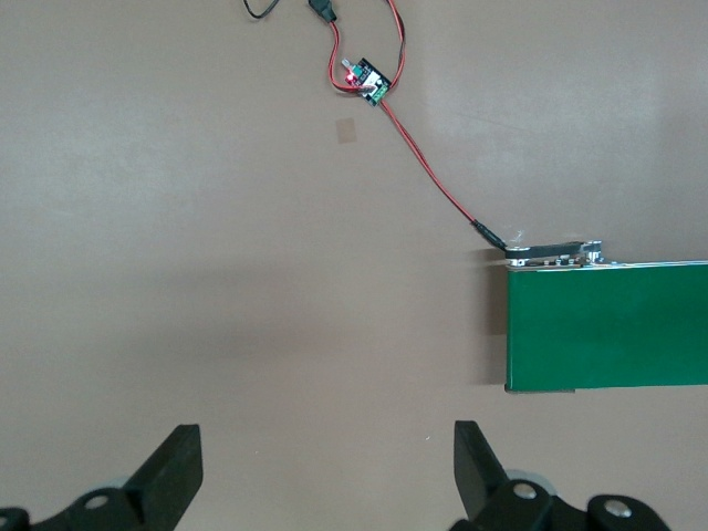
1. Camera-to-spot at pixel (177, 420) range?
62.3 cm
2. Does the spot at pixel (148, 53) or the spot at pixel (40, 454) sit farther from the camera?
the spot at pixel (40, 454)
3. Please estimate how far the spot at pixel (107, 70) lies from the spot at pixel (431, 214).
45.3 cm
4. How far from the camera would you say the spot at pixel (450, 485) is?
62.2 cm
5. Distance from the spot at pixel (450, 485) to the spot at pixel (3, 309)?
68.9 cm
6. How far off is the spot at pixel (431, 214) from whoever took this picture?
55.7 cm
